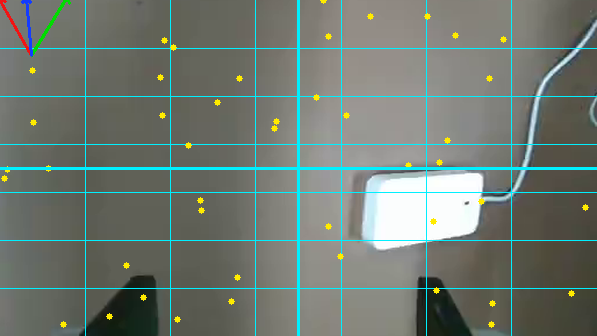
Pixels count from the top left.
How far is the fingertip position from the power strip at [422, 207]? Roughly 17.1in.
